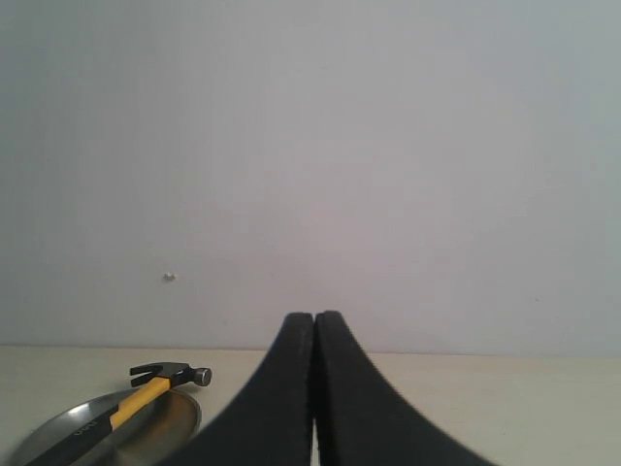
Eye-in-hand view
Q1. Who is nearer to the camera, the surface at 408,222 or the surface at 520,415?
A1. the surface at 520,415

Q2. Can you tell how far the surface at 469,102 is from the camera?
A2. 588 millimeters

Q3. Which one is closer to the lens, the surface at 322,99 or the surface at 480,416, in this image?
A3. the surface at 480,416

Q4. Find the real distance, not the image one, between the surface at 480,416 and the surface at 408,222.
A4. 248 millimeters

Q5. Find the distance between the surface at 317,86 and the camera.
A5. 620 millimeters

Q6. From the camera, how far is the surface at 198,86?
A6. 656 millimeters

